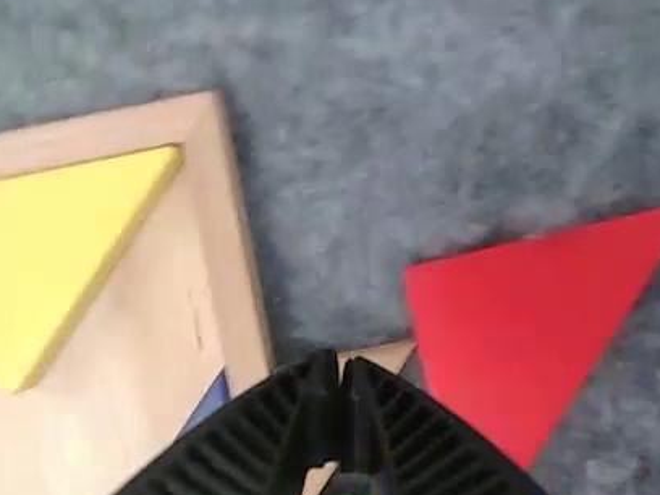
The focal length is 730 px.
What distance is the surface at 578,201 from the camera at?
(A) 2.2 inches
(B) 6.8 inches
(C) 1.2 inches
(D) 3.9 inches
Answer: (B)
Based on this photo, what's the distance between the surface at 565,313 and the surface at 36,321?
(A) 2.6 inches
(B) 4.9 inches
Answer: (B)
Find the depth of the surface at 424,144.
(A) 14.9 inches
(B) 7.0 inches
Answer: (B)
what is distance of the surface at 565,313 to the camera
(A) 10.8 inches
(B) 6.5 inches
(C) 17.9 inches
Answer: (B)
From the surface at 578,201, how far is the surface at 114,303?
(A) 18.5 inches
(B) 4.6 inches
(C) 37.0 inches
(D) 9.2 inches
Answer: (B)
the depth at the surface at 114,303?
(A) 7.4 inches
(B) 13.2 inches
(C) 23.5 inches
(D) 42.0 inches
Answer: (A)
